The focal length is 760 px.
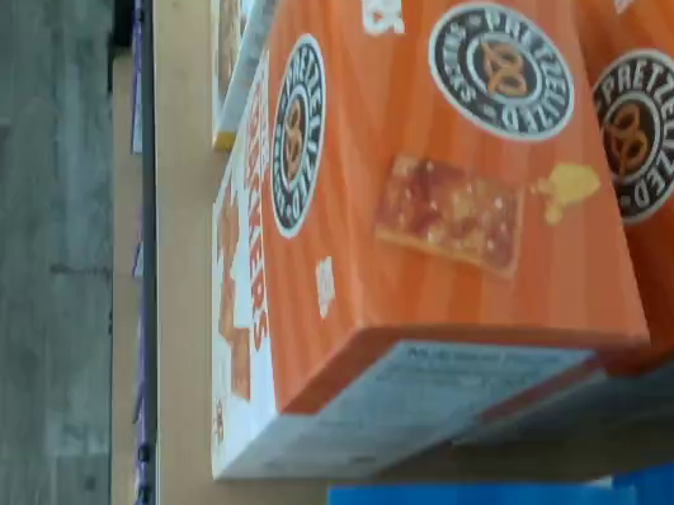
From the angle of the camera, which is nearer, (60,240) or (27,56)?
(60,240)

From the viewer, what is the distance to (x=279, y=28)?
9.72 inches

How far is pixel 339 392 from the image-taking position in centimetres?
20.4

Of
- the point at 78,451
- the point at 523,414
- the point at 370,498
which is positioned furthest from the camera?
the point at 78,451

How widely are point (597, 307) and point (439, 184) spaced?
0.147ft

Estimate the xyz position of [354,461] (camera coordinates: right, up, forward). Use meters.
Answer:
(0.007, -0.084, 0.305)

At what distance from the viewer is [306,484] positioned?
34.7 centimetres

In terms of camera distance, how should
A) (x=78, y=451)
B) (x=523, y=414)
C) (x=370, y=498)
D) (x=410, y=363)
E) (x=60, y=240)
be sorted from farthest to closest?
(x=60, y=240) > (x=78, y=451) > (x=523, y=414) > (x=410, y=363) > (x=370, y=498)

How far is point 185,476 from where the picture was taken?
1.097ft

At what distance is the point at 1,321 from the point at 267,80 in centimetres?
90.8

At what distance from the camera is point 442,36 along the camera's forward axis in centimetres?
19.4

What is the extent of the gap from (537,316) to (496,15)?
84mm

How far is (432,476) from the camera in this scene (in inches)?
13.95

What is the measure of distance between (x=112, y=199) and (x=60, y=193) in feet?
0.246

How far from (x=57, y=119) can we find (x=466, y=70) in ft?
3.690

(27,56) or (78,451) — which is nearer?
(78,451)

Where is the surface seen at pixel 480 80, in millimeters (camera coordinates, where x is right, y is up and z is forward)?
(35, 42, 192)

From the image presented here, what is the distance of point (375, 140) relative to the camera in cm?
17.8

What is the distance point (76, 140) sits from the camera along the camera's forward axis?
1197 mm

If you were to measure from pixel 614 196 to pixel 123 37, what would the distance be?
1.087m

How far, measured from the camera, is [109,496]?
0.989 m

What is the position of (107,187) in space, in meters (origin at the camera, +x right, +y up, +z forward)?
(-0.353, 0.100, 1.177)

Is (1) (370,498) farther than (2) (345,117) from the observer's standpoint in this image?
No
